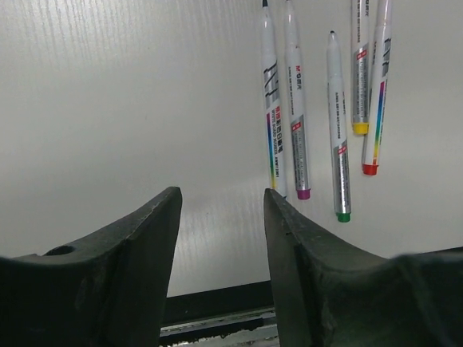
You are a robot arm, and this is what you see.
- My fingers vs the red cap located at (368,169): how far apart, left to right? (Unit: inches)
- Right: 3.6in
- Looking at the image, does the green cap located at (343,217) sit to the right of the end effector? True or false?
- True
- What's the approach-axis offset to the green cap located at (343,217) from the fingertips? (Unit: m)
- About 0.032m
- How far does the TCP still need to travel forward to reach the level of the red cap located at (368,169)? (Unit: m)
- About 0.053m
